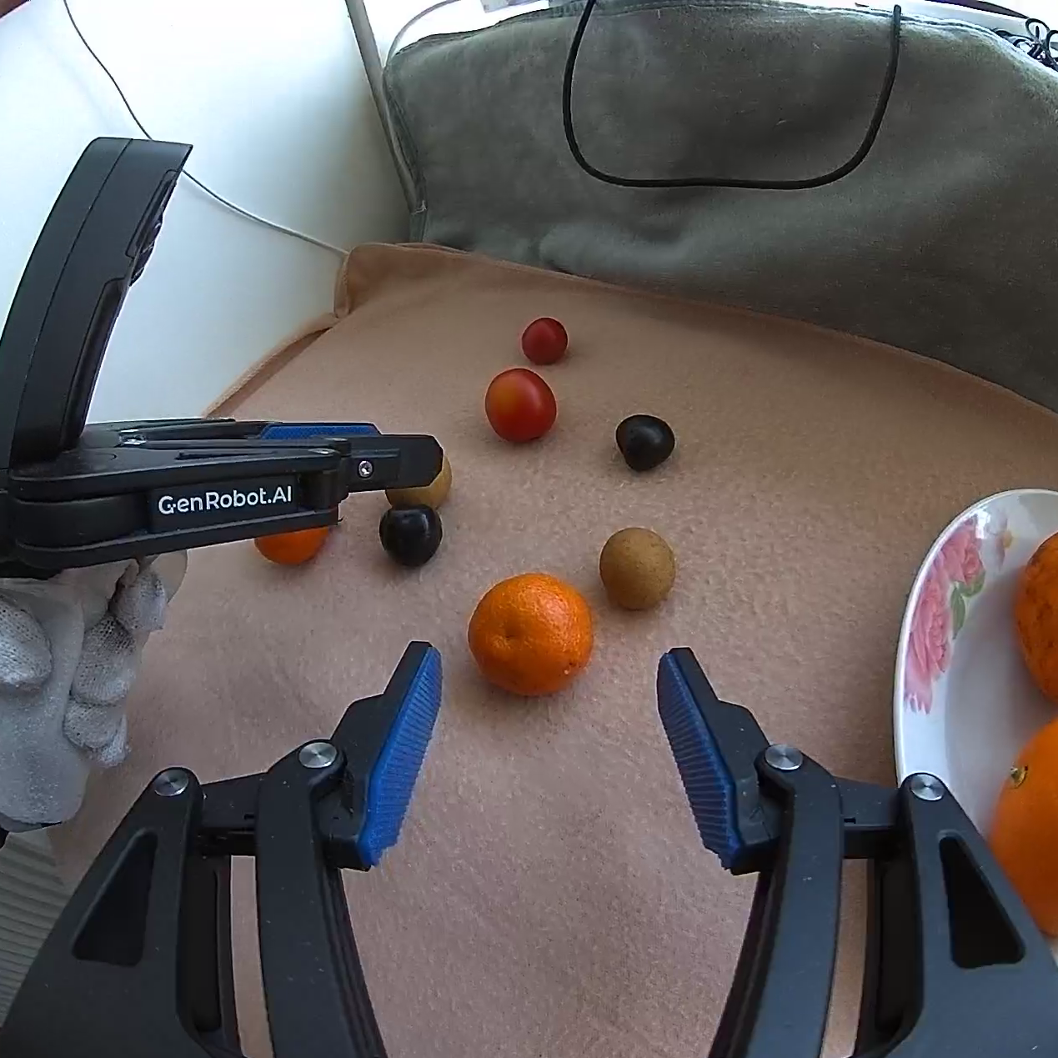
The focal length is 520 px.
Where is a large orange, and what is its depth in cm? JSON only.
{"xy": [529, 634], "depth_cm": 14.0}
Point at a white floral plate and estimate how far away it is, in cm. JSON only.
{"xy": [969, 705], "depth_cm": 11.0}
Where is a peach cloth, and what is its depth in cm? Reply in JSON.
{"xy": [548, 927], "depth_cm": 10.7}
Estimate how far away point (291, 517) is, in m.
0.11
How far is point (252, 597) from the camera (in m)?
0.20
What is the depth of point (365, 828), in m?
0.06
